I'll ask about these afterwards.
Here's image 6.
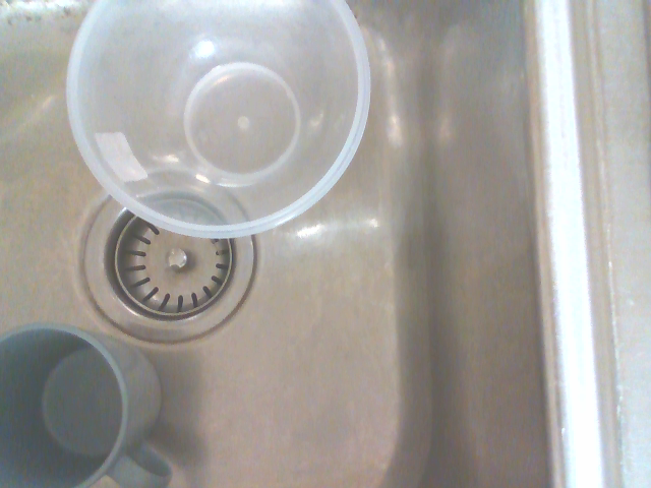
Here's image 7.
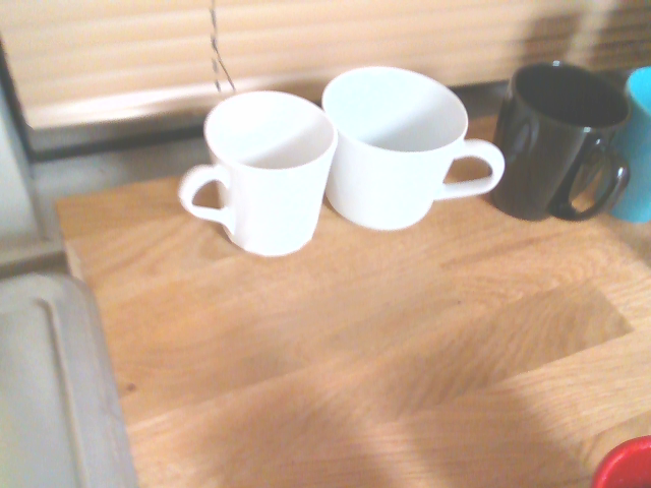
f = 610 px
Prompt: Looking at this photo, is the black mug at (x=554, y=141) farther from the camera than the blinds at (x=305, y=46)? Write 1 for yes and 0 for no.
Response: 0

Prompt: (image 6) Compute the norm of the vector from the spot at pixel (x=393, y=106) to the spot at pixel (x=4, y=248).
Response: I'd say 0.239 m.

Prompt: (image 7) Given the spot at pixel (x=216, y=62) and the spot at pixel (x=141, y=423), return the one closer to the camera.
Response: Pretty sure it's the spot at pixel (x=141, y=423).

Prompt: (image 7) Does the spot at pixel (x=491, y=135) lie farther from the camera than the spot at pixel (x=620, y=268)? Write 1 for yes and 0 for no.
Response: 1

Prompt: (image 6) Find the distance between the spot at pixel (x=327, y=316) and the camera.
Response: About 0.350 m from the camera.

